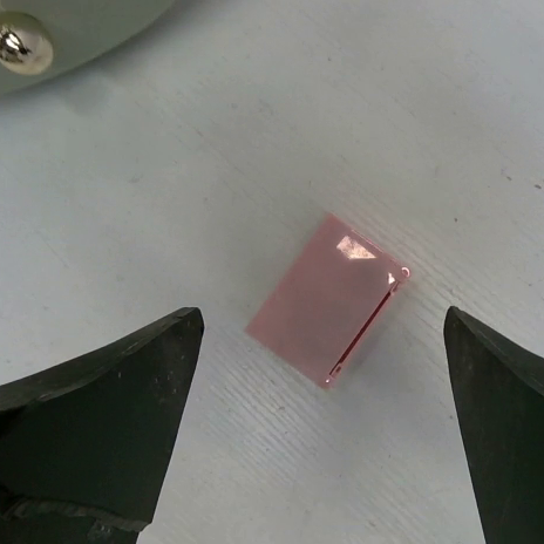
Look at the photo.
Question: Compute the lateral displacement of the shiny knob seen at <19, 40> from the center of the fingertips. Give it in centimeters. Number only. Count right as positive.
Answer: -12.2

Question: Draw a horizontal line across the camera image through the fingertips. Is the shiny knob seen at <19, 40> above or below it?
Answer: above

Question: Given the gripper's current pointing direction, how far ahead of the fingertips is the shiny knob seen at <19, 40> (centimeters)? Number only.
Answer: 10.1

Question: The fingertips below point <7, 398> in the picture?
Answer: no

